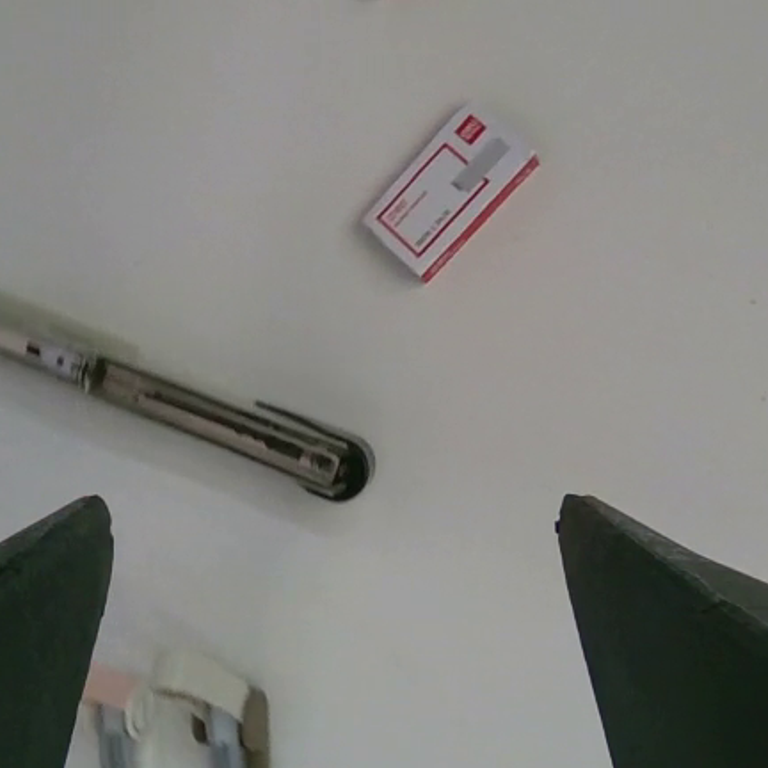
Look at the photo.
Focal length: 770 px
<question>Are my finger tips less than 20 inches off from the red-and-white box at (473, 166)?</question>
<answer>Yep</answer>
